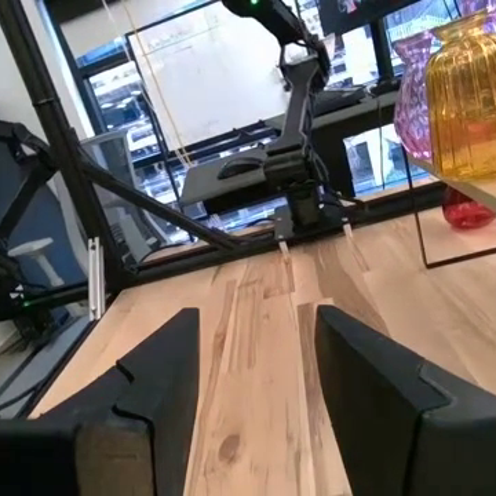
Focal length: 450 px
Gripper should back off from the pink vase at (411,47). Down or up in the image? down
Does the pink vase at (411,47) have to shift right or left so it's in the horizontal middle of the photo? left
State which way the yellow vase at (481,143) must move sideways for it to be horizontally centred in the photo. left
